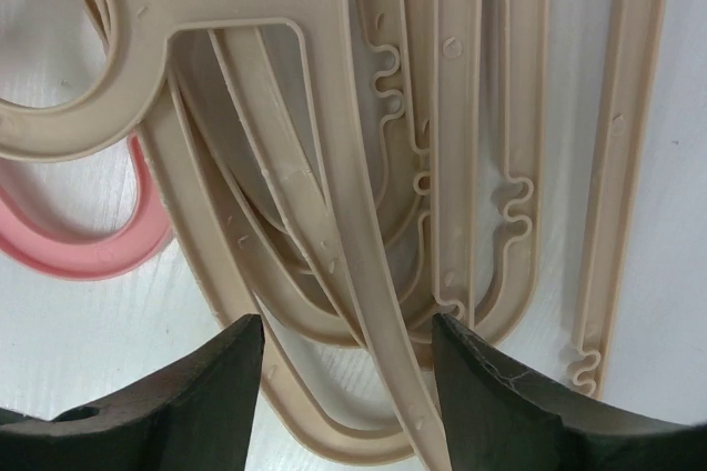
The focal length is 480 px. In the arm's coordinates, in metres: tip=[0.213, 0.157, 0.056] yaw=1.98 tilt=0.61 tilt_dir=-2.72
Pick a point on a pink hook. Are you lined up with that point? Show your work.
Pink hook: pixel (102, 258)
Where the gripper would land, going straight down: (346, 297)
Offset right in the image ≈ -0.098 m
Offset up in the image ≈ 0.008 m
Image right, in the arm's axes = (cos(yaw), sin(yaw)) = (cos(1.98), sin(1.98)) = (-0.398, 0.917)
Image up, in the arm's axes = (-sin(yaw), cos(yaw)) = (-0.917, -0.398)
Move = offset right · image right + offset up · image up = -0.098 · (-0.398, 0.917) + 0.008 · (-0.917, -0.398) = (0.032, -0.093) m
Target = tip + move = (0.213, 0.157) + (0.032, -0.093) = (0.245, 0.064) m
Length of the move = √(0.032² + (-0.093)²) = 0.098 m
Lined up (within 0.02 m)? 0.098 ≥ 0.02, so no
